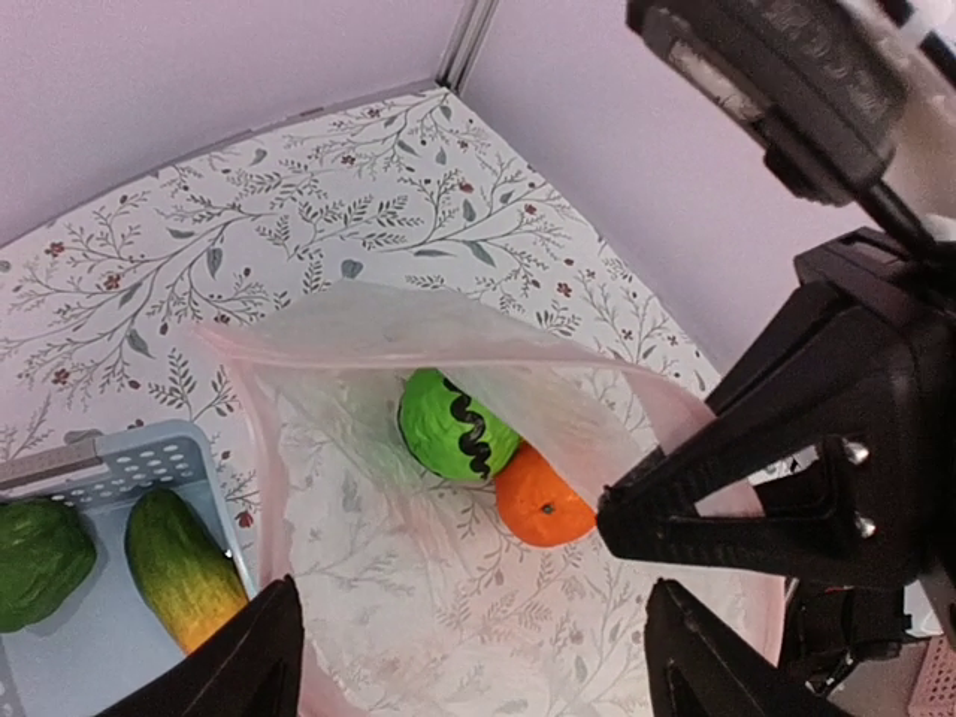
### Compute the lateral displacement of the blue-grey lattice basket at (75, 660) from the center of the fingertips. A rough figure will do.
0.25 m left

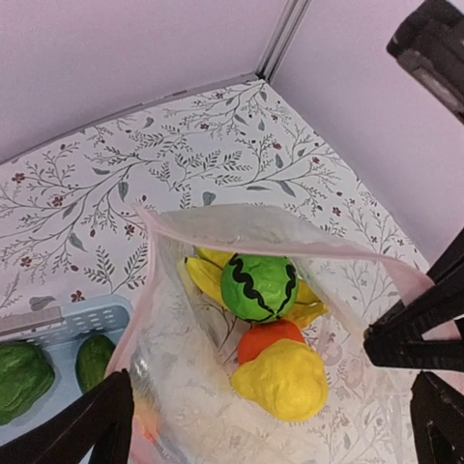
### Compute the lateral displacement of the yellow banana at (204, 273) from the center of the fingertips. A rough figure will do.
0.07 m left

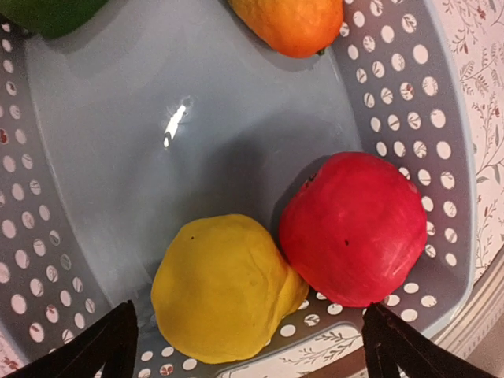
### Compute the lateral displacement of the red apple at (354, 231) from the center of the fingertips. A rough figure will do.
0.04 m right

